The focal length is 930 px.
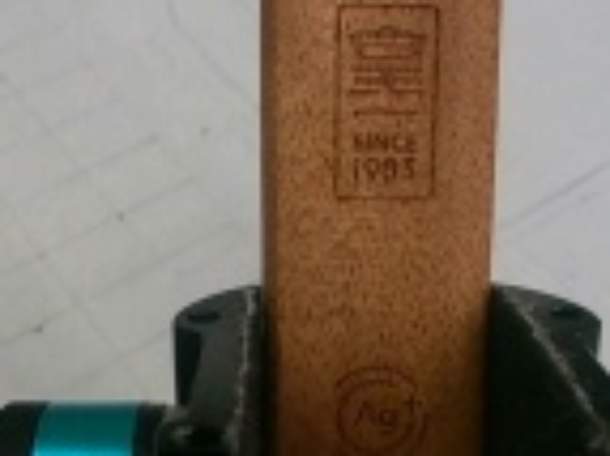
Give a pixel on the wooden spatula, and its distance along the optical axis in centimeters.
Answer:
(381, 142), 8.6 centimeters

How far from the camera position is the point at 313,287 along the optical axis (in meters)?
0.086

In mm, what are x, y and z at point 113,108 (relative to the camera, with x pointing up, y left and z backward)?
(35, 57, -277)

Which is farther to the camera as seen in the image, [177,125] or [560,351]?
[177,125]

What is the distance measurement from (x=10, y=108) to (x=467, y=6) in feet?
0.698

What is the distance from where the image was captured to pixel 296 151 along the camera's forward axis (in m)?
0.086

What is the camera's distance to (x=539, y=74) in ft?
0.986

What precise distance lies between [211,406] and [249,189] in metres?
0.188

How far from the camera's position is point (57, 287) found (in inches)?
9.20

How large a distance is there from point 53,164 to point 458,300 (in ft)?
0.641

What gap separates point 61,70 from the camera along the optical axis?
28.6 cm

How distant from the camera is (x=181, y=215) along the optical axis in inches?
9.91

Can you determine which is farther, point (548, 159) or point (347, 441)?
point (548, 159)

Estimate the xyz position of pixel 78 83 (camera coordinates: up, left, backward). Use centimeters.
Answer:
(4.3, 6.8, -28.3)

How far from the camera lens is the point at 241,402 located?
0.075m

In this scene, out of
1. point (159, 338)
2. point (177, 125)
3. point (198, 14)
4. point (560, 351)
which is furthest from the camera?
point (198, 14)

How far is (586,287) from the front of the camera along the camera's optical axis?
24.5 cm
